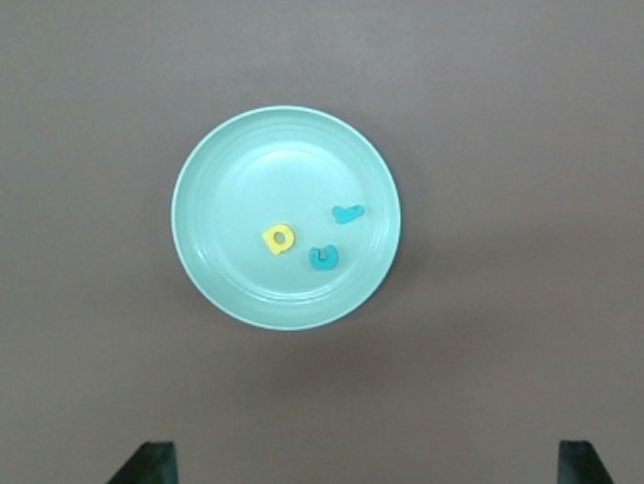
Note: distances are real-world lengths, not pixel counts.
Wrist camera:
- Based on this photo, what's the distance between pixel x=236, y=52 and pixel x=284, y=416? Use a full sentence.
- The vector from pixel x=236, y=52 to pixel x=284, y=416 has a length of 34.0 cm.
- What distance separates pixel x=284, y=416 from the camera? Use a full sentence.
- Pixel x=284, y=416 lies at roughly 63.4 cm from the camera.
- Find out if pixel x=262, y=433 is farther than 40 cm from the camera
- Yep
- Estimate how far from the lens pixel x=583, y=374 is. Use a full sentence.
- Pixel x=583, y=374 has a depth from the camera of 60.9 cm.
